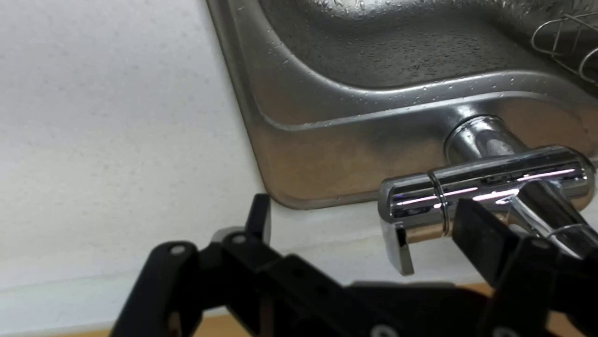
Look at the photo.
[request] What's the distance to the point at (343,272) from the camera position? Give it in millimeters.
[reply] approx. 331 mm
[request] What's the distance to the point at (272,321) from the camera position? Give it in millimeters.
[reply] approx. 98 mm
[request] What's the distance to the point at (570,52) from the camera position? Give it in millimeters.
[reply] approx. 381 mm
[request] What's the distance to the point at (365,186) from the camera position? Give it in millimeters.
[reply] approx. 323 mm
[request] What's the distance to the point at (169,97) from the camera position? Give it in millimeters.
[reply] approx. 245 mm
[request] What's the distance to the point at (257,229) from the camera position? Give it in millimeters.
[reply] approx. 123 mm
